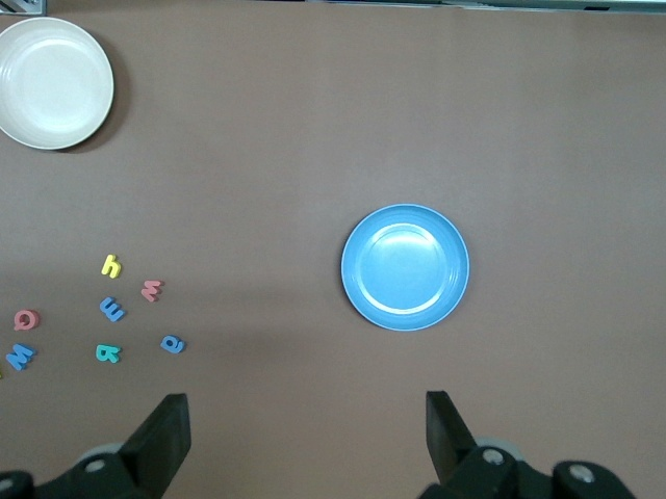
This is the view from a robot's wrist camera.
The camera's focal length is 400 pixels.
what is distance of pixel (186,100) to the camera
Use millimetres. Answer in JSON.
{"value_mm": 636}
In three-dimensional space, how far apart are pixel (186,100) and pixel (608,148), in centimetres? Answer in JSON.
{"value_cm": 67.7}
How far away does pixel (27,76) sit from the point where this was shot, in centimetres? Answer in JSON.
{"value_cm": 63.0}
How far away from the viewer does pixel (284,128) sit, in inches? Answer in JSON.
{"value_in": 25.1}
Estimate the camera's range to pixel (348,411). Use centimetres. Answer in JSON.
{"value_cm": 65.2}
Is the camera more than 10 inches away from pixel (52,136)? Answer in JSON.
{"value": true}
